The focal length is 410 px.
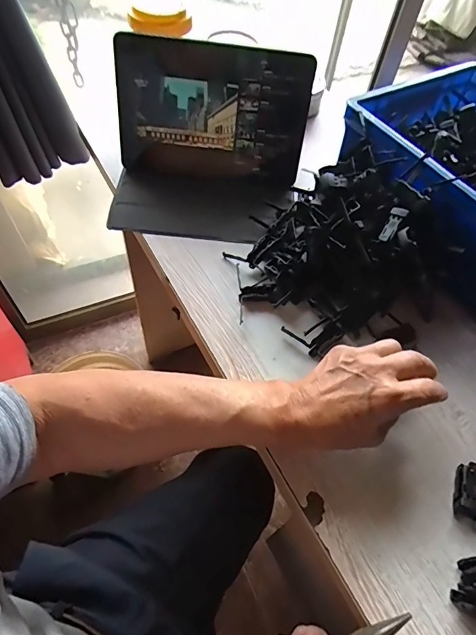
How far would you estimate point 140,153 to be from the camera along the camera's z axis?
580 mm

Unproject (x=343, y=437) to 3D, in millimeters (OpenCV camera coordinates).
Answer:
(92, 104, 356)

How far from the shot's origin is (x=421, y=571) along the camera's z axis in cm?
34.4

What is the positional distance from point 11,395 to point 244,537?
0.382 m

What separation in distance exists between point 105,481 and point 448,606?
0.962m

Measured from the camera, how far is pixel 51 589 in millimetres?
396

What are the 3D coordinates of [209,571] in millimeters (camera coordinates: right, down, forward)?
(-34, 311, 499)

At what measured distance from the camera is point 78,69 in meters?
0.976

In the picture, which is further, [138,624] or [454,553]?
[138,624]

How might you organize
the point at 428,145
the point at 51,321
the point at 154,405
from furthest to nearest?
1. the point at 51,321
2. the point at 428,145
3. the point at 154,405

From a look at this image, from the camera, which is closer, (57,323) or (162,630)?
(162,630)

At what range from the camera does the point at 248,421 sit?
350mm

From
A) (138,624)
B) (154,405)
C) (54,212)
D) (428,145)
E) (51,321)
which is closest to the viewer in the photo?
(154,405)

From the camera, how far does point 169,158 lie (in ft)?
1.915

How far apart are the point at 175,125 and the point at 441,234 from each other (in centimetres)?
37.2

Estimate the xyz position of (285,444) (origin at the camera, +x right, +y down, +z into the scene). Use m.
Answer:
(0.042, 0.114, 0.366)

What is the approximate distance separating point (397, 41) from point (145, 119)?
763mm

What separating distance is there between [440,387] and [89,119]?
3.606 feet

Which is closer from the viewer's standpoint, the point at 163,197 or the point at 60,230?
the point at 163,197

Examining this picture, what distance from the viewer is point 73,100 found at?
3.318 ft

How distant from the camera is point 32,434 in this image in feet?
0.985

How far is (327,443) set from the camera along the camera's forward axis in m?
0.363

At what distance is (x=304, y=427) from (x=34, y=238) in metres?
1.180
